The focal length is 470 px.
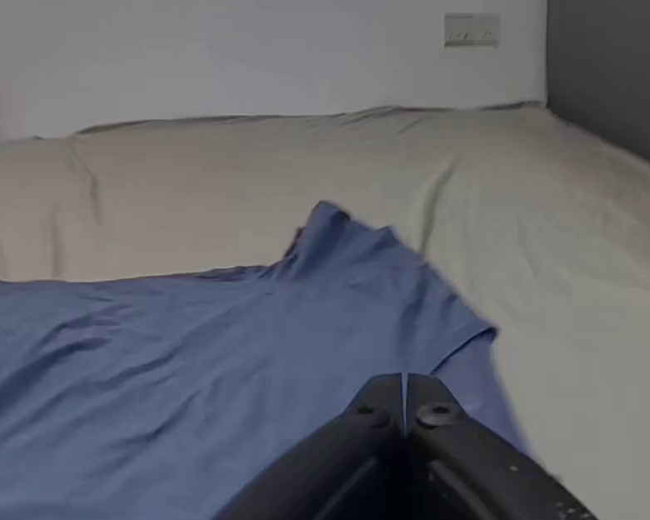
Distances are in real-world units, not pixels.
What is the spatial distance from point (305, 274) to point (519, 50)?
115.7cm

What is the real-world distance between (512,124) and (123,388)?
44.39 inches

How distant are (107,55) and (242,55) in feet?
1.58

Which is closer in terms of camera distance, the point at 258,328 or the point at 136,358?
the point at 136,358

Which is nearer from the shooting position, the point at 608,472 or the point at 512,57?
the point at 608,472

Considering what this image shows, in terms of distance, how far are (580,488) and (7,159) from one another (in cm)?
164.3

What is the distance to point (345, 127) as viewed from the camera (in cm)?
126.7

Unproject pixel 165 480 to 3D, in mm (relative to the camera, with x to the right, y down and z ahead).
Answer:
(-134, 182, 356)

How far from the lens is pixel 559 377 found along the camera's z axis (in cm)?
39.8

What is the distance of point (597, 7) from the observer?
88.8cm

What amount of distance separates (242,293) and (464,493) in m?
0.53

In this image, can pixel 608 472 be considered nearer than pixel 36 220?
Yes

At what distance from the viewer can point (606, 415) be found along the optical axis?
34.6 cm

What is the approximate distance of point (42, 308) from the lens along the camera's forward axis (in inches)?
22.69

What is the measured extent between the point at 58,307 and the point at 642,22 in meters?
1.14

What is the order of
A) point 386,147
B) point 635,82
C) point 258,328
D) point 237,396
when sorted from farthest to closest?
point 386,147 → point 635,82 → point 258,328 → point 237,396

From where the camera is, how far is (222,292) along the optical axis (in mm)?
595

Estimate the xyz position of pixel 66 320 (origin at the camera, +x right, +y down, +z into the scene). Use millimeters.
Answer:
(-323, 85, 543)

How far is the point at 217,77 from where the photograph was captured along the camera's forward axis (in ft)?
4.63

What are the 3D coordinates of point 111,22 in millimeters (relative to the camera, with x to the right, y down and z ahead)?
(-735, -729, 1333)

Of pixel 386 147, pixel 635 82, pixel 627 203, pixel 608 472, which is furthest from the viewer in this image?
pixel 386 147

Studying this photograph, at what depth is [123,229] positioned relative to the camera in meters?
0.78

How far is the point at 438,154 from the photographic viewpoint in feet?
3.26
